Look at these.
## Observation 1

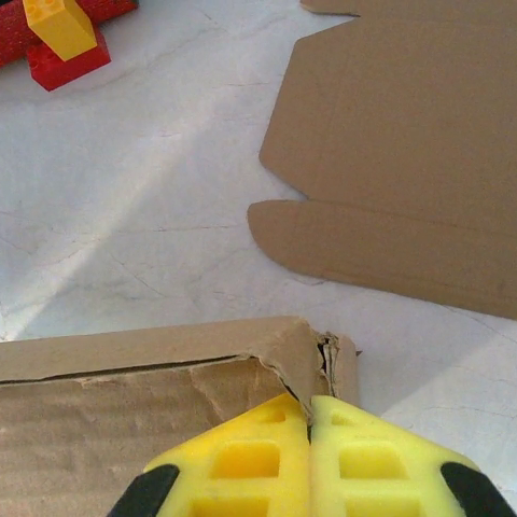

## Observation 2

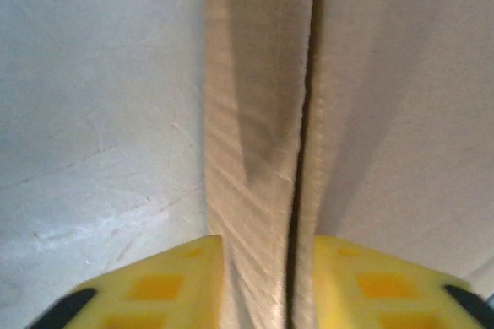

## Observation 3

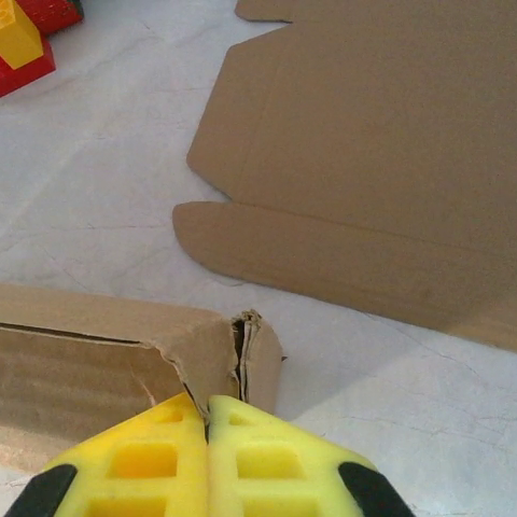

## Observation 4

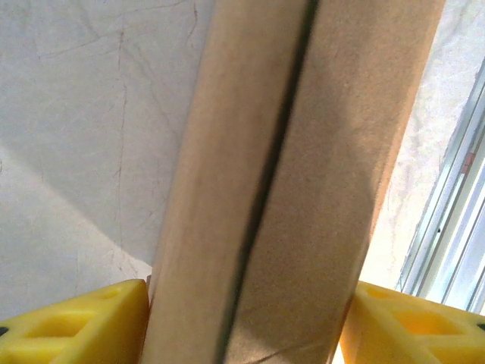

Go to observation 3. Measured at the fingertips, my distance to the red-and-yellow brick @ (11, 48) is 382 mm.
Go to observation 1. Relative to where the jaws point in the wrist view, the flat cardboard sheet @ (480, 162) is 7 mm up.
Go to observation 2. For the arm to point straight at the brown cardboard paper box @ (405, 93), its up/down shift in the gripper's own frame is 11 mm up.
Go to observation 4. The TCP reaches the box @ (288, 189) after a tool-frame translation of 10 mm to the right, 43 mm up and 10 mm back.
